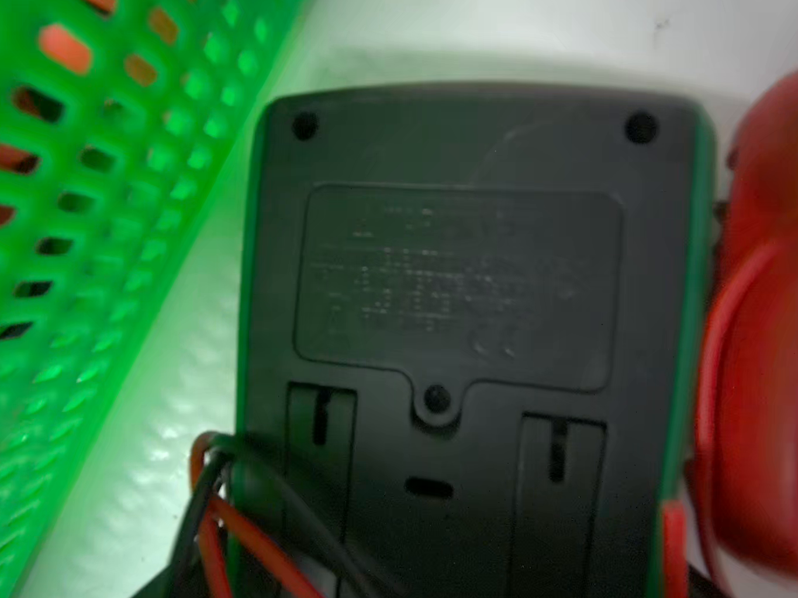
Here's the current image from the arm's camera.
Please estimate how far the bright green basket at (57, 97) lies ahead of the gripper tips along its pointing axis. 1.0 cm
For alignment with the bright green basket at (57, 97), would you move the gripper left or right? Left
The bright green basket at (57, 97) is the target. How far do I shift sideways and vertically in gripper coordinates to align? Left: 6.1 cm and up: 9.0 cm
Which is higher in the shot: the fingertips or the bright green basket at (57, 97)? The bright green basket at (57, 97)
